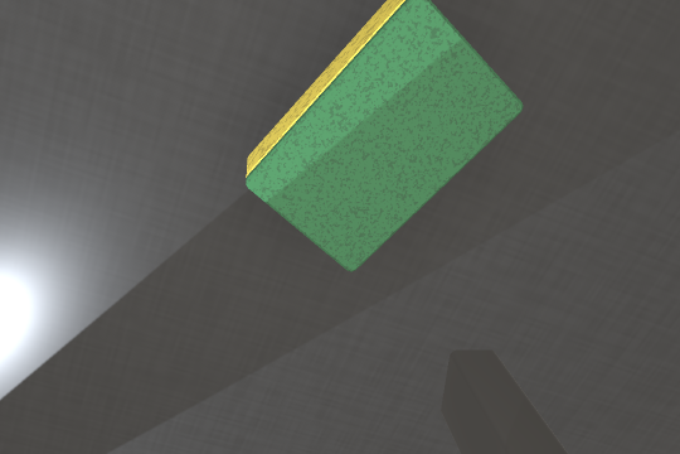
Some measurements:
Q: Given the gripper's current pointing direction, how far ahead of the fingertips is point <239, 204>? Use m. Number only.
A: 0.123
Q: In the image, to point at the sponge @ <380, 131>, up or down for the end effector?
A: up
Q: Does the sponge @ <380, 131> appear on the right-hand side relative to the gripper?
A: Yep.
